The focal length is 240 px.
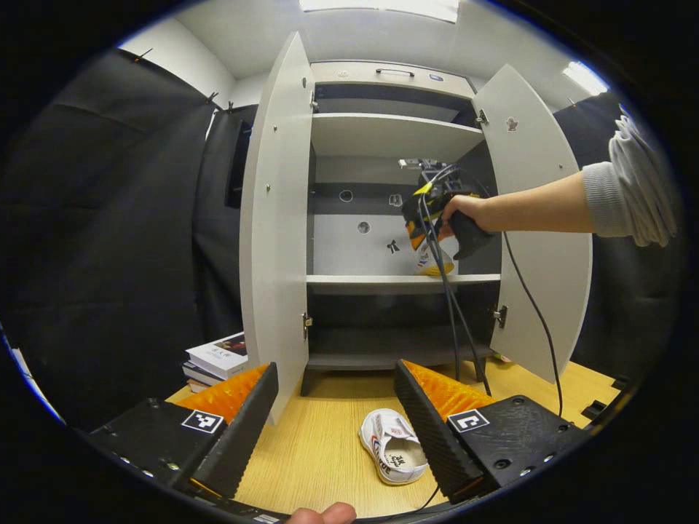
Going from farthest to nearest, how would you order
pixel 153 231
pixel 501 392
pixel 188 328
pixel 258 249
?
pixel 188 328 → pixel 153 231 → pixel 501 392 → pixel 258 249

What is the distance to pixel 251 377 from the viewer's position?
0.121 metres

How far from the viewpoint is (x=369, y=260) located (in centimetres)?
74.8

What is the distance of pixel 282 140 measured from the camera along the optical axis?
10.77 inches

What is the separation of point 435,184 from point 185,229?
90.8cm

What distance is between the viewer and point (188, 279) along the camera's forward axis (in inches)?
30.56

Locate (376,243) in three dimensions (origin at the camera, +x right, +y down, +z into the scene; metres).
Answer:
(0.088, -0.068, 0.744)

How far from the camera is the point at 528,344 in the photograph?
1.083 feet

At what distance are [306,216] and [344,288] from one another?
1.125ft

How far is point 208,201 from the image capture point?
0.853 metres

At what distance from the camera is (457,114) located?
563mm

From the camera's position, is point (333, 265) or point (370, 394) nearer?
point (370, 394)

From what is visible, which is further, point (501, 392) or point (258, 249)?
point (501, 392)

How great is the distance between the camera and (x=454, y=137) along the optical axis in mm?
521

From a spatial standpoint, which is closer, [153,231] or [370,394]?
[370,394]

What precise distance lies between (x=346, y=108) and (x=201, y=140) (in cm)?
70.7

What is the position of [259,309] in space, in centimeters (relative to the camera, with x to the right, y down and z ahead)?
(-9.3, 5.6, 22.3)

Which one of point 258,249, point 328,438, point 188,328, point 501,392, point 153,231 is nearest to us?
point 258,249

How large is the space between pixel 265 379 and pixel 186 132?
114.7cm

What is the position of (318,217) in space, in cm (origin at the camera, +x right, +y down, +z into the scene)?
(-9.9, -16.2, 73.4)

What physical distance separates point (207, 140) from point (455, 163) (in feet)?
3.701

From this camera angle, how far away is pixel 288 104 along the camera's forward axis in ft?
0.899

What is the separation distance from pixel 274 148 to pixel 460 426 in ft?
1.083
